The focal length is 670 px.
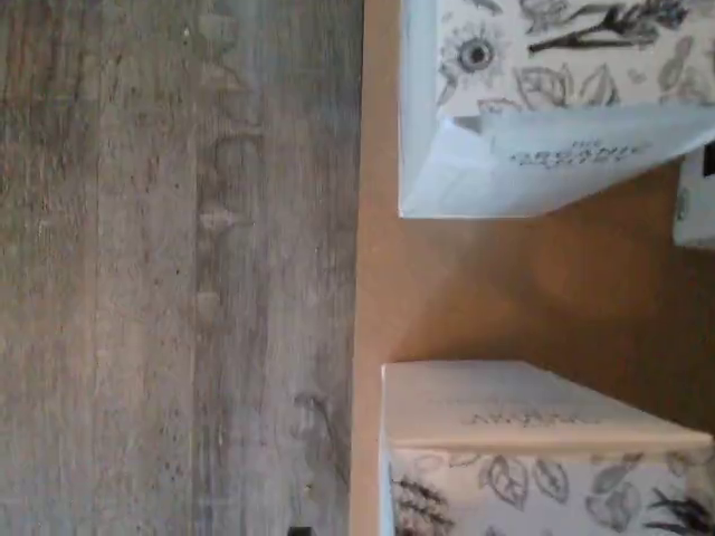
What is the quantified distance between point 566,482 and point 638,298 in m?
0.210

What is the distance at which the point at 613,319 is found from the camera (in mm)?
313

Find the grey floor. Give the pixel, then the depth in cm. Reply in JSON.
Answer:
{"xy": [168, 268], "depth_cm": 38.3}

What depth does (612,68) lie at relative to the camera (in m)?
0.127

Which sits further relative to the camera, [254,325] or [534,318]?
[254,325]

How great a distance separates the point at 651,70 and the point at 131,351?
1.070 feet

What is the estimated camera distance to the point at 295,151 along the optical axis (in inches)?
15.17

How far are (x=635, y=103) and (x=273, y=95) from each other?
0.288m

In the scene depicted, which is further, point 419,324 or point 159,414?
point 159,414

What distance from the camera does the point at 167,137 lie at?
38.4 cm

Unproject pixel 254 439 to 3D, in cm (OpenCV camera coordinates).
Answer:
(-6.4, 9.0, 38.3)

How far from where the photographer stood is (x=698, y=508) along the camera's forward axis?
124 mm

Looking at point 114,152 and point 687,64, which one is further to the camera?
point 114,152

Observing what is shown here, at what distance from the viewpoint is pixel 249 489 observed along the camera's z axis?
383mm

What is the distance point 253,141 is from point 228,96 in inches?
1.13

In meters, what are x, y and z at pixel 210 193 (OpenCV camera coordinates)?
(-0.089, -0.049, 0.384)

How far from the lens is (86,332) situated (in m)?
0.382

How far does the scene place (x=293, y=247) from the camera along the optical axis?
0.385 metres
